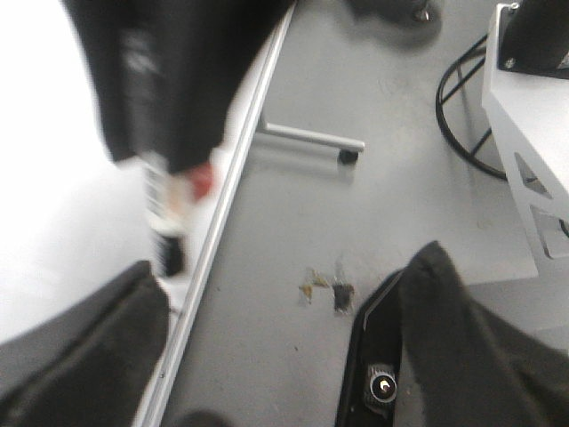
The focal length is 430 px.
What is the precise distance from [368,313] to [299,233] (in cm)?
29.0

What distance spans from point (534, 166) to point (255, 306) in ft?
2.59

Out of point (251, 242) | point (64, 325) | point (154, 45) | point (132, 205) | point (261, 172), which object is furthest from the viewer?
point (261, 172)

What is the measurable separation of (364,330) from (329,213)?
343 mm

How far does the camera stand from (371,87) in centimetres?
137.0

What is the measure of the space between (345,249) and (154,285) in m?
1.06

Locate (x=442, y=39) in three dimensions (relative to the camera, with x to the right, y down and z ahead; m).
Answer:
(0.514, -0.504, 1.436)

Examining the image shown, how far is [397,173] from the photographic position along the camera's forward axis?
123.2cm

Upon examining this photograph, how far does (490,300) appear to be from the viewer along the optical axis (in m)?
0.63

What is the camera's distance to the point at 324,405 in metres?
0.98

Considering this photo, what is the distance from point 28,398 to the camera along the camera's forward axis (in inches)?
2.44

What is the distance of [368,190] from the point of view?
1.21 metres

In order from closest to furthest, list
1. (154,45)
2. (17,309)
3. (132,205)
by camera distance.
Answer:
(154,45) < (17,309) < (132,205)

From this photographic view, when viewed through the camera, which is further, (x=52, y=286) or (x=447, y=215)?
(x=447, y=215)

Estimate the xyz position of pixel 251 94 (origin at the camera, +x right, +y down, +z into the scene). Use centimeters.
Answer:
(-4.0, -11.7, 51.5)

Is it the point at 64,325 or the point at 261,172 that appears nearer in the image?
the point at 64,325

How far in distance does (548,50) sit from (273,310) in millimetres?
848

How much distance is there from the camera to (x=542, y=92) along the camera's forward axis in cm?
41.2

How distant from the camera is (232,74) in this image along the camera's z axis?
0.13 meters

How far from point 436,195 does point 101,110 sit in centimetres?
116.5

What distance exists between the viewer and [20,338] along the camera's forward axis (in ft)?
0.25

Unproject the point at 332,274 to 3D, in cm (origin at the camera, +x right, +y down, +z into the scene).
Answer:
(12.0, 20.6, 111.4)

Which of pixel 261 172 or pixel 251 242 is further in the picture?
pixel 261 172
